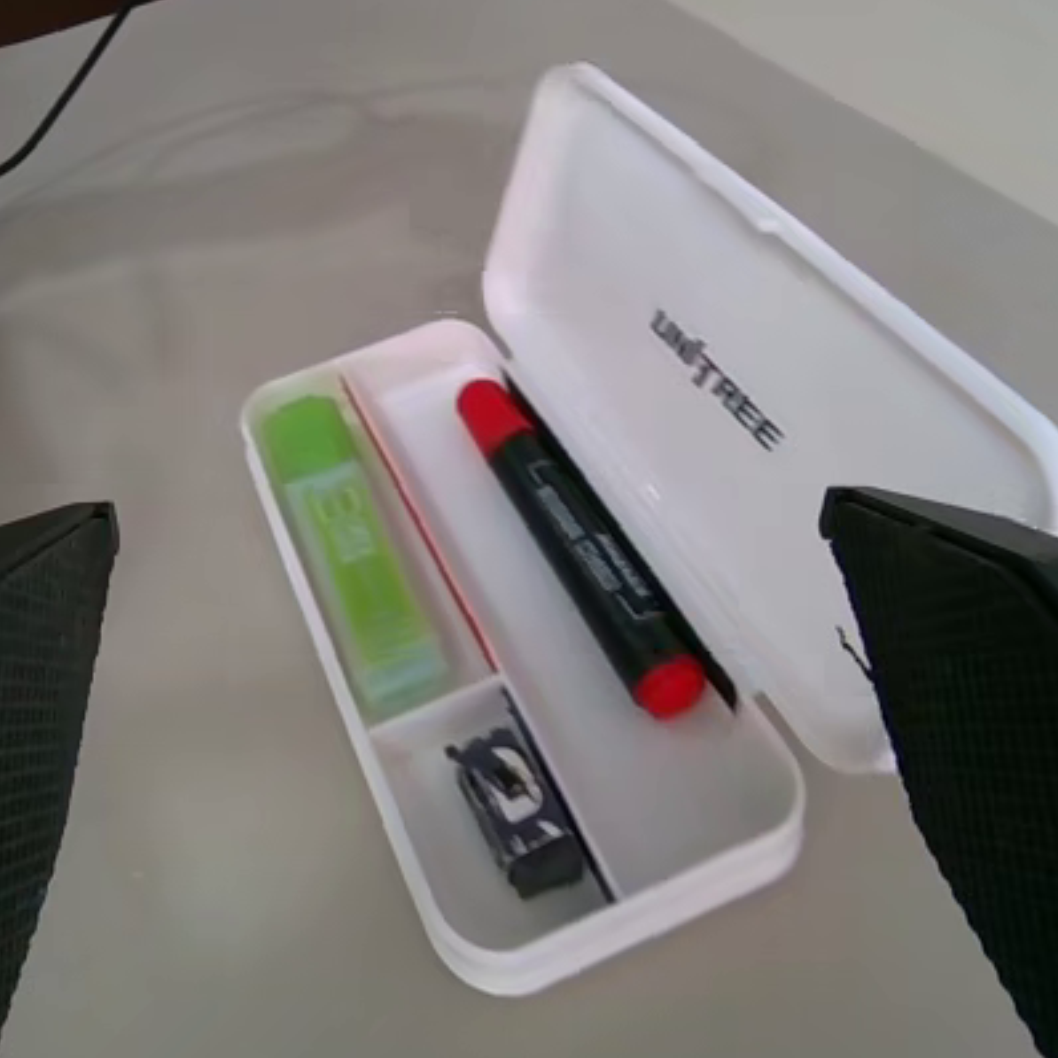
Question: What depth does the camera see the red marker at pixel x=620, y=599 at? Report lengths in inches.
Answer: 9.8 inches

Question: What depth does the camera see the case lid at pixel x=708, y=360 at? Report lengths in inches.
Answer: 9.9 inches

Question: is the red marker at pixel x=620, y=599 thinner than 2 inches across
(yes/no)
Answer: yes

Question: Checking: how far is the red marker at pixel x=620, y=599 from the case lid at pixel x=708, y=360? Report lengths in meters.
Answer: 0.061 meters

